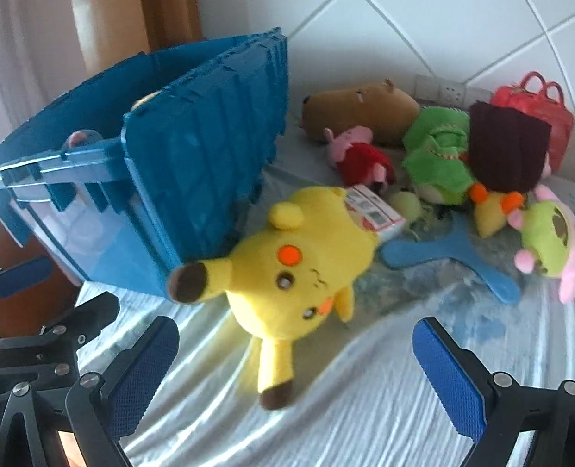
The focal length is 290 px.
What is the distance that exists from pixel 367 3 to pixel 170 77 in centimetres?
57.0

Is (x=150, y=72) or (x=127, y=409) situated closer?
(x=127, y=409)

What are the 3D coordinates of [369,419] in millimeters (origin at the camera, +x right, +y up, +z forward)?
(98, -225, 282)

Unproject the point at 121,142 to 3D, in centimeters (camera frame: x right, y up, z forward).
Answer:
(-11.9, 6.5, 17.2)

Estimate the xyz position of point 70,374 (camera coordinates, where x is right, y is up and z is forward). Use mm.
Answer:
(-88, -56, 79)

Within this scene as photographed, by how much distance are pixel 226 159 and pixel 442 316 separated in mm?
369

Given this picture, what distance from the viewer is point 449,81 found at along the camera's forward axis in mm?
636

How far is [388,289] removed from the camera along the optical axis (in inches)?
16.10

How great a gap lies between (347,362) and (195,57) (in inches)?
29.58

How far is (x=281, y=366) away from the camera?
0.314 metres

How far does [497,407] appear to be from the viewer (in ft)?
0.165

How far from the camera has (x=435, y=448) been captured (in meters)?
0.238

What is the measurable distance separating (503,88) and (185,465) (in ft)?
3.187

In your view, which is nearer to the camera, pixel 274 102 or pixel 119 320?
pixel 119 320

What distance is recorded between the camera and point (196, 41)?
64.8cm

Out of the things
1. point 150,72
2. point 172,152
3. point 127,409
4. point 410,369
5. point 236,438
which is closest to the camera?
point 127,409

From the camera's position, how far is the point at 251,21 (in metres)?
0.651

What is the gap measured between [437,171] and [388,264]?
20.0cm

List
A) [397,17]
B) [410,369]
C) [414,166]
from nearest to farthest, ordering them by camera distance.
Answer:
[410,369] < [414,166] < [397,17]

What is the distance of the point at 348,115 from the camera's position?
60.9 cm

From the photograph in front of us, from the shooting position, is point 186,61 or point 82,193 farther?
point 186,61

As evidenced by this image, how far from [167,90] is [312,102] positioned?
1.663ft

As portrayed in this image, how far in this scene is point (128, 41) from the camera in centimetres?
58.9
